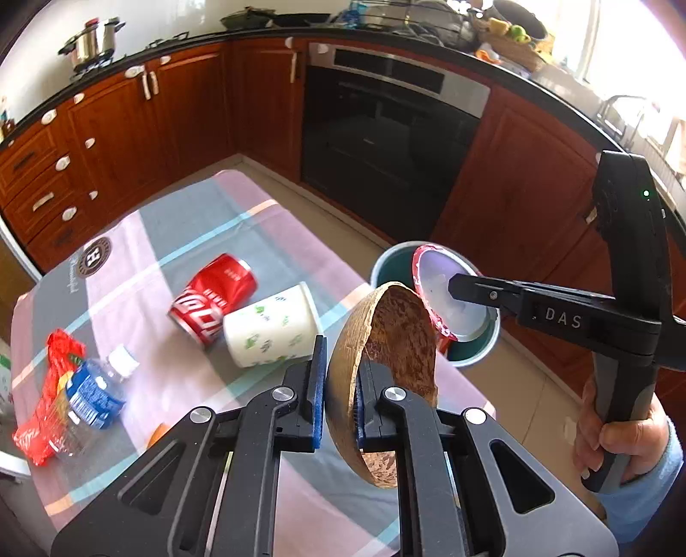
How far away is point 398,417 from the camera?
0.07 metres

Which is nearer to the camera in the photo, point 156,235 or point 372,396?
point 372,396

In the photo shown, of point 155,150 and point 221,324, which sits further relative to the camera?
point 155,150

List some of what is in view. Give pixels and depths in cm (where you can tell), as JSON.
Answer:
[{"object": "tipped white paper cup", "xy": [272, 327], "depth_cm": 21.4}, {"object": "red soda can", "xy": [212, 297], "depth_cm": 23.7}, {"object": "table", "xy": [257, 223], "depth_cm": 36.8}, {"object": "water bottle", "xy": [92, 396]}, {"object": "red wrapper", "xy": [51, 385]}]

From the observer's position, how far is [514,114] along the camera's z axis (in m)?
0.40

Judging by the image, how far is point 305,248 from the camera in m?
0.35

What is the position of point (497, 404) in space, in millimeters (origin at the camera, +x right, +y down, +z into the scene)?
(543, 422, 685)

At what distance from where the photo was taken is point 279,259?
0.33 metres

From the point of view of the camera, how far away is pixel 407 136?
0.63 meters

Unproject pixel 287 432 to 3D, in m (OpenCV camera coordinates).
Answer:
(-0.013, 0.043, 0.064)

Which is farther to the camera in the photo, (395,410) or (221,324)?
(221,324)

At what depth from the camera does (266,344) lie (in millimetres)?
212

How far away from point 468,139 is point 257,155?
1.02 metres

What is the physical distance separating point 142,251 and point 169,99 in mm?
949

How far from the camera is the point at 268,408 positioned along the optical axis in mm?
69

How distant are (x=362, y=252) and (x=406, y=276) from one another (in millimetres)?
523

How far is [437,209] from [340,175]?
0.39m

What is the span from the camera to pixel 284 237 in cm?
35.6
